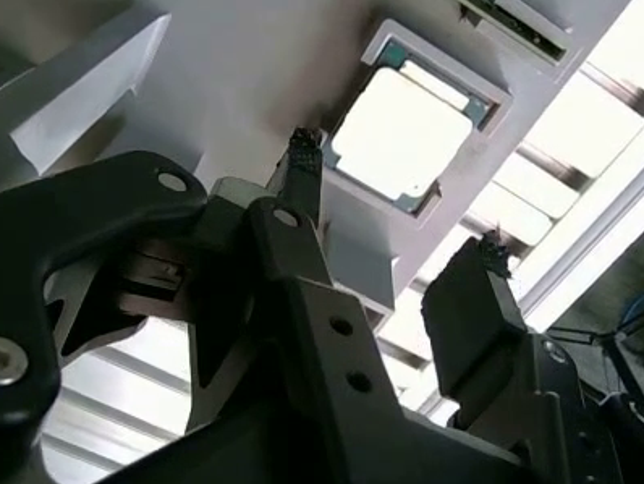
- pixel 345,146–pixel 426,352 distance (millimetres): 127
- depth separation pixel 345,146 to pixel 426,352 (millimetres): 76
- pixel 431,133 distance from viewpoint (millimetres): 241
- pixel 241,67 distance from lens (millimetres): 248
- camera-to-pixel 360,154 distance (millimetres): 248
